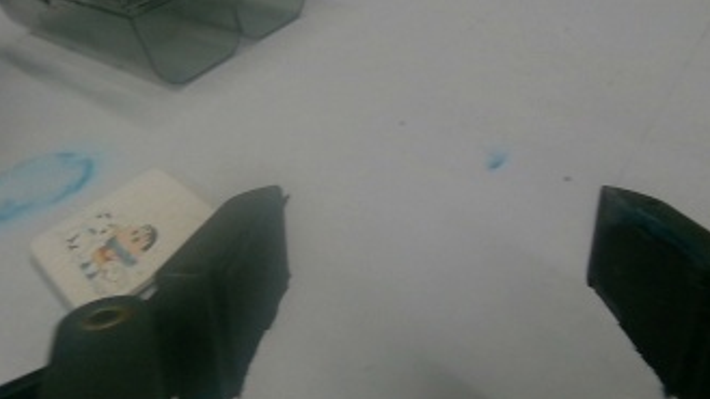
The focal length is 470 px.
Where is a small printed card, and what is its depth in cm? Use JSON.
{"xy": [100, 253], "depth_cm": 17.9}
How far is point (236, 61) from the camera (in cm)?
28.3
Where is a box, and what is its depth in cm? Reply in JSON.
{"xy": [152, 5], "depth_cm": 23.3}
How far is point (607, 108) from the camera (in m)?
0.22
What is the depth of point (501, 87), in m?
0.24
